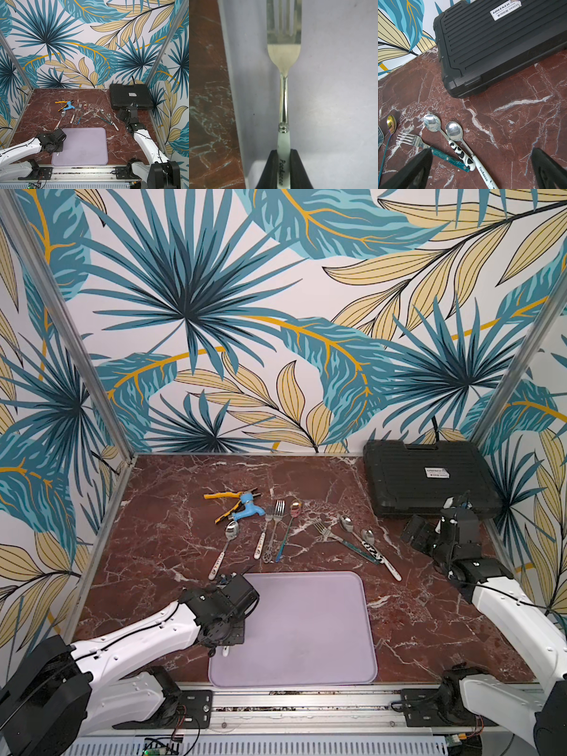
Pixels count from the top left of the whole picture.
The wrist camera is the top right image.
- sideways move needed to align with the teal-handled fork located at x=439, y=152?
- left: 9.9 cm
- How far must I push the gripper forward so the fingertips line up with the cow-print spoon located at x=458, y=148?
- roughly 10.0 cm
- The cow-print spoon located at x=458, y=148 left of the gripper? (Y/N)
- Y
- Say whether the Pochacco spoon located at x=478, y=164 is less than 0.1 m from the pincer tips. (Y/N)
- N
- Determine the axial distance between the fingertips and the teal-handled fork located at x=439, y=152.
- roughly 10.3 cm
